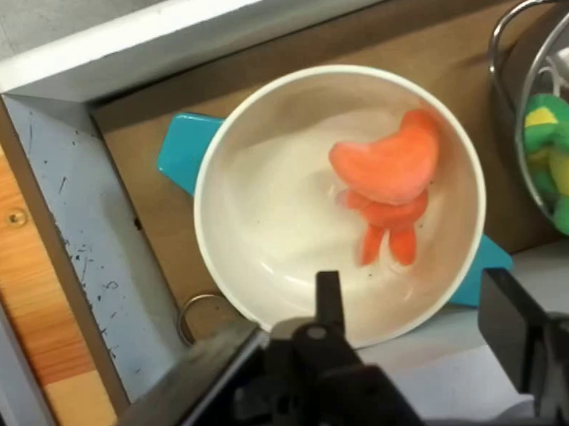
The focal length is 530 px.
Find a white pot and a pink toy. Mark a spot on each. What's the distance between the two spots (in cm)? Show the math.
White pot: pixel (273, 226), depth ~ 27.5 cm
Pink toy: pixel (390, 167), depth ~ 23.5 cm
Difference across the image ~ 6.1 cm
Depth difference = 27.5 - 23.5 = 4.0 cm
Distance = sqrt(difference across the image**2 + depth difference**2) = sqrt(6.1**2 + 4.0**2) = 7.3 cm
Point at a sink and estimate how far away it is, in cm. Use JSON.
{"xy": [93, 226], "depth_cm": 24.4}
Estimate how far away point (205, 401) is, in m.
0.097
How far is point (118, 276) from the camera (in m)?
0.252
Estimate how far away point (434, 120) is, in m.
0.235
